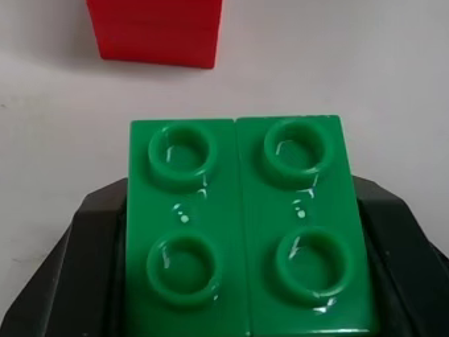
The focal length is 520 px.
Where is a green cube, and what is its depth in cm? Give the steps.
Pixel: (186, 274)
Edges: (127, 241), (243, 241)
Size in pixels = 243 − 127 = 116 px
Physical size ≈ 1.6 cm
Distance = focal length × physical size ÷ size in pixels = 520 × 1.6 ÷ 116 = 7.2 cm
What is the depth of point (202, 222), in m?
0.07
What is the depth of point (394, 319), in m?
0.06
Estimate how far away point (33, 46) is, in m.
0.14
